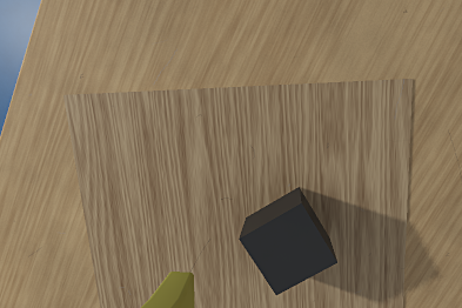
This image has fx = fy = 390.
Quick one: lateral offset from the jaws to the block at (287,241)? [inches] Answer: About 0.4 inches left.
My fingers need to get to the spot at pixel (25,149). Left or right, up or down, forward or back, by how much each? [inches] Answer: 7.8 inches left, 0.9 inches up and 6.9 inches forward to get there.
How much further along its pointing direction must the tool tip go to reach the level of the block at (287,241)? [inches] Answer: 4.6 inches from the fingertips.
